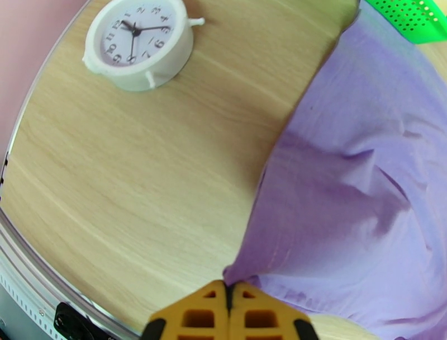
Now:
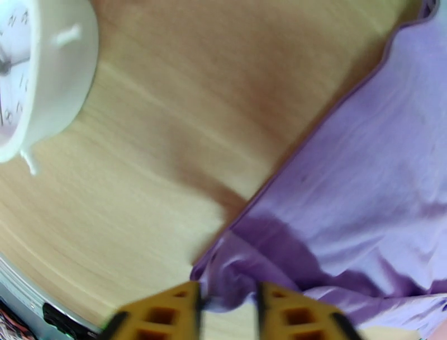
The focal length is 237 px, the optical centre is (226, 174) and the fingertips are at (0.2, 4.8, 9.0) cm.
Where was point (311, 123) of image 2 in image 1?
[308, 81]
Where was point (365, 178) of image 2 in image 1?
[347, 110]
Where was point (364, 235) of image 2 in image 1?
[360, 144]
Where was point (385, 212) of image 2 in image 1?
[369, 130]
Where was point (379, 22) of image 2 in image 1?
[331, 33]
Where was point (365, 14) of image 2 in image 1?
[323, 30]
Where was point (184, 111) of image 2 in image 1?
[242, 75]
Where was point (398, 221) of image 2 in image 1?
[380, 138]
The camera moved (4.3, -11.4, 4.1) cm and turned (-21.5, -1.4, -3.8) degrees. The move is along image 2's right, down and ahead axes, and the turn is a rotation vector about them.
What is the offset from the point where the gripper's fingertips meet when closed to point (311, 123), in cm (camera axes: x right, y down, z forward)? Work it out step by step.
Same point in image 1: (308, 81)
Lens distortion: too large to triangulate
Depth by eye ≈ 9.9 cm
Right of the camera ≈ 3.8 cm
Down from the camera ≈ -2.3 cm
From the fingertips = (right, down, depth) - fingertips = (3.8, -2.3, 9.9) - (0.2, 4.8, 9.0) = (3.6, -7.1, 0.9) cm
Between the fingers? no
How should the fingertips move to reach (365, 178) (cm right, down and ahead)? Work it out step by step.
Same point in image 1: (347, 110)
Lens distortion: too large to triangulate
Depth by eye ≈ 10.7 cm
Right of the camera ≈ 7.2 cm
Down from the camera ≈ 0.2 cm
From the fingertips = (right, down, depth) - fingertips = (7.2, 0.2, 10.7) - (0.2, 4.8, 9.0) = (7.0, -4.6, 1.7) cm
Between the fingers? no
